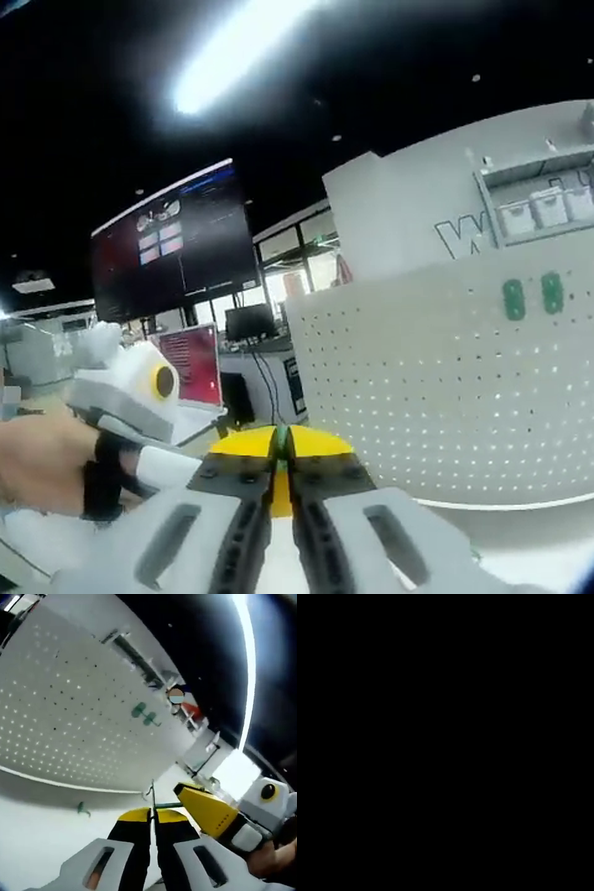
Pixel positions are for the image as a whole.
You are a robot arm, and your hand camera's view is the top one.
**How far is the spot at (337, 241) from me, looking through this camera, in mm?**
Roughly 3867 mm from the viewpoint.

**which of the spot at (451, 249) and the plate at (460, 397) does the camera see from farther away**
The spot at (451, 249), it's more distant.

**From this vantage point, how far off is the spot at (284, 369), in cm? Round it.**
About 222 cm.

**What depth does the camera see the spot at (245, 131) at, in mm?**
About 2093 mm.

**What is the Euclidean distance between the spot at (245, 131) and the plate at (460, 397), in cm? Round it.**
Just about 258 cm.

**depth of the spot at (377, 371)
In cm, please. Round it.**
Its depth is about 34 cm.

